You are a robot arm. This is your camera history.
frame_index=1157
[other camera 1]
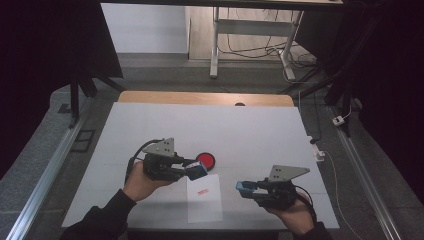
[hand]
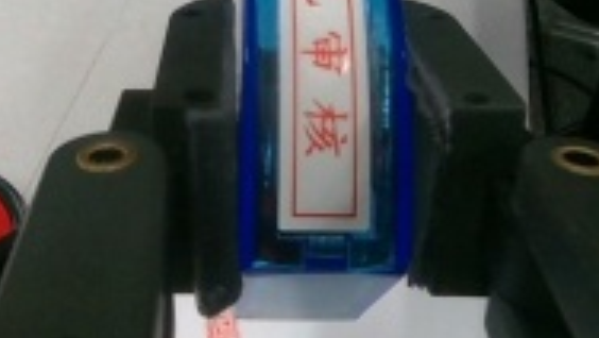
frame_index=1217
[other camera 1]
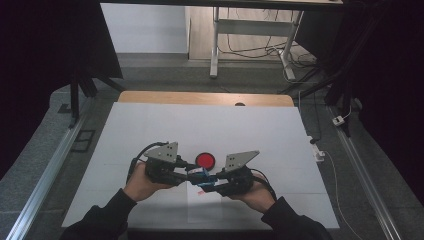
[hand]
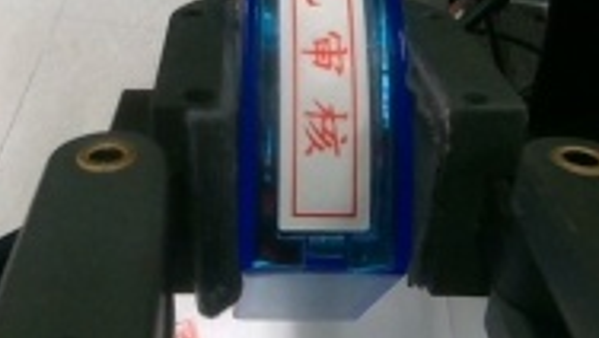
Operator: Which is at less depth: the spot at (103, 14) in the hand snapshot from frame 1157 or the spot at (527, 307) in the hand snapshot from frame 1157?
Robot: The spot at (527, 307) in the hand snapshot from frame 1157
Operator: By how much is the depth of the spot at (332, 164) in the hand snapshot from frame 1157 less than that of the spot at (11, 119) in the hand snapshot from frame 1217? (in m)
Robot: 0.185 m
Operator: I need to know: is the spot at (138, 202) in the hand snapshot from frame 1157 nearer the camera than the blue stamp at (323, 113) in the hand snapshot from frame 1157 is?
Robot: Yes
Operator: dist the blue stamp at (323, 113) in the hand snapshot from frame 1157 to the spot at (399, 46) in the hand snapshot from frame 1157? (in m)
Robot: Approx. 0.016 m
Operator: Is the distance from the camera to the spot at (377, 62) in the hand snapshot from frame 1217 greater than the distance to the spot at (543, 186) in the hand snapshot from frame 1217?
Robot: Yes
